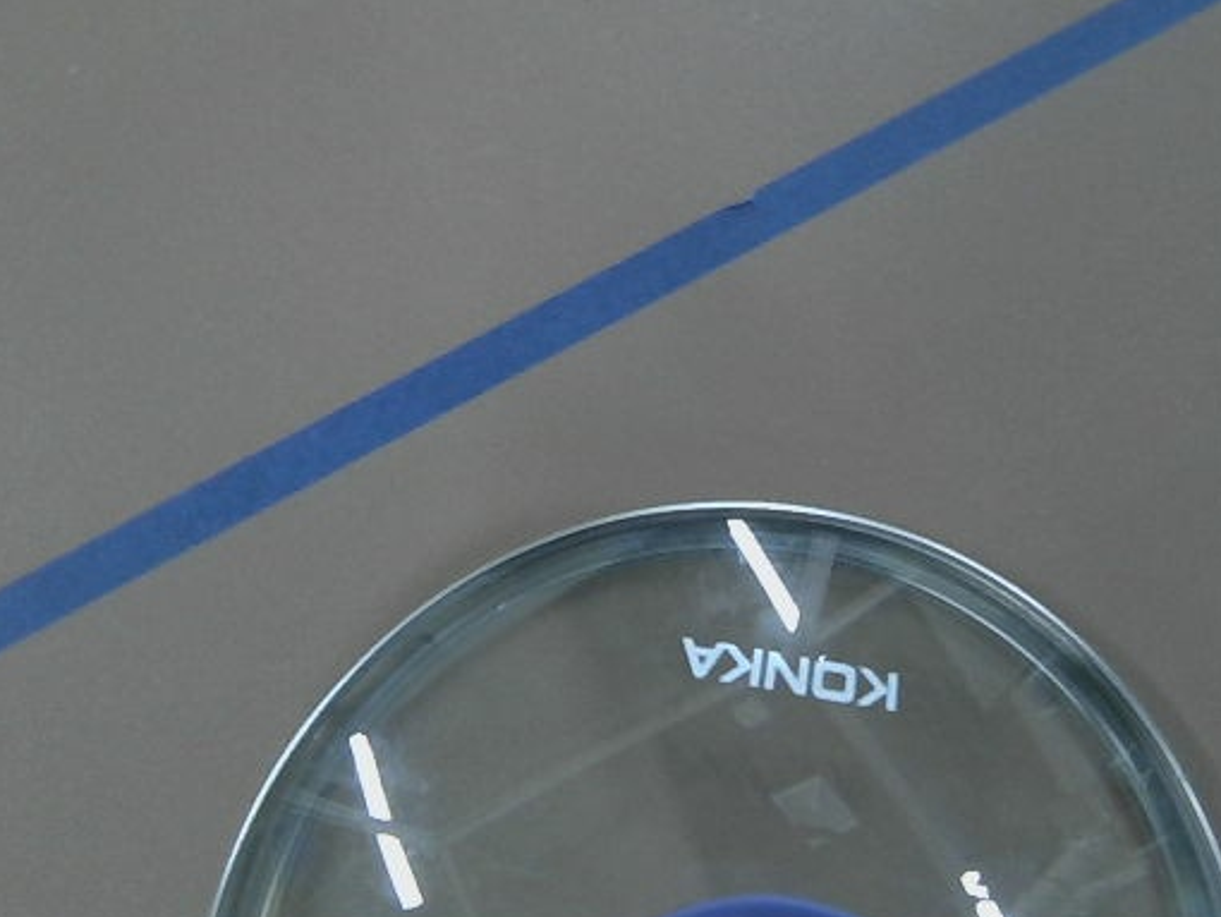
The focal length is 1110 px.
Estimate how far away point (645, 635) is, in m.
0.201
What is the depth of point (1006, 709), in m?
0.201
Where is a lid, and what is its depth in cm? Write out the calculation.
Position in the image: (755, 764)
Edge pixels: (278, 766), (1174, 766)
Size in the image = 1174 - 278 = 896 px
Physical size ≈ 15.9 cm
Distance from the camera = focal length · physical size / size in the image = 1110 · 15.9 / 896 = 19.7 cm
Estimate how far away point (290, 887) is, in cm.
19.2
